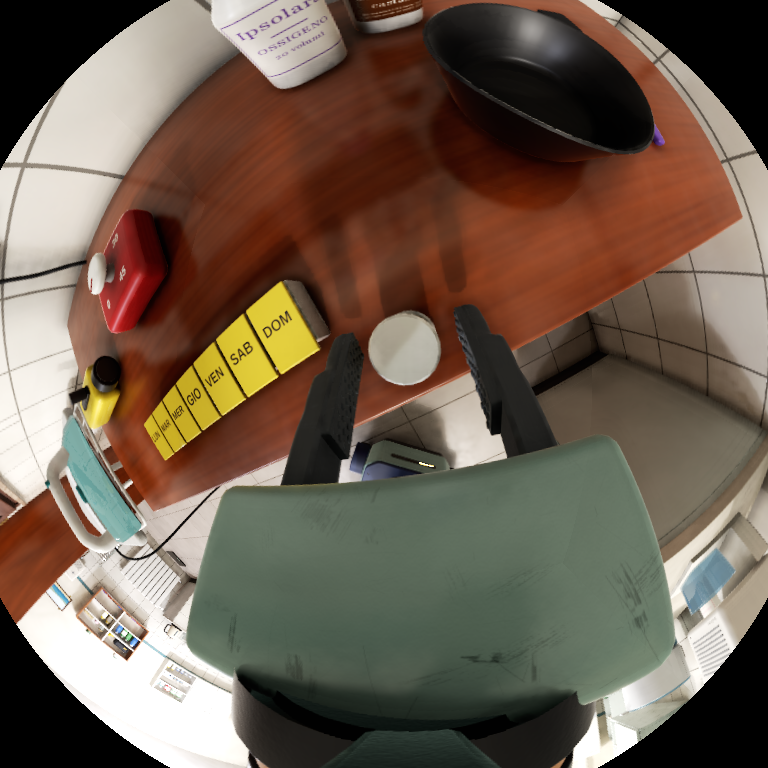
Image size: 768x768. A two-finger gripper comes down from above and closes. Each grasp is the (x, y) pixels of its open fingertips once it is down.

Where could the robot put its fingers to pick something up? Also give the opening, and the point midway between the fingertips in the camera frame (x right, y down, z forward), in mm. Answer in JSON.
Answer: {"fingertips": [[363, 319], [455, 360]], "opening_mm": 50, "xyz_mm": [12, -22, 128]}

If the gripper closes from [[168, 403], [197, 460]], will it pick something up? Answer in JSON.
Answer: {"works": false, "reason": "off_balance"}

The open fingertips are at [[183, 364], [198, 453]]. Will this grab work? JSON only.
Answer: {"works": true}

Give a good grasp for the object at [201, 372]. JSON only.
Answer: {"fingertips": [[193, 354], [235, 426]]}

